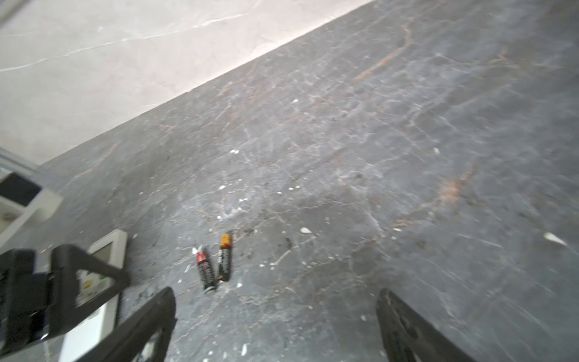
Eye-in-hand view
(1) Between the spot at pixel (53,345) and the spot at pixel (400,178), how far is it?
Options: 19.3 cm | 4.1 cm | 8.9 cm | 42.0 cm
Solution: 42.0 cm
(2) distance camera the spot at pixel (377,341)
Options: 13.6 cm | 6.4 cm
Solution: 13.6 cm
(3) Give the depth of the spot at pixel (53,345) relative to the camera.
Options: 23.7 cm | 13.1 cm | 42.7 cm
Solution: 23.7 cm
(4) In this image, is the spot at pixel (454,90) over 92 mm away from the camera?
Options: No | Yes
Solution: Yes
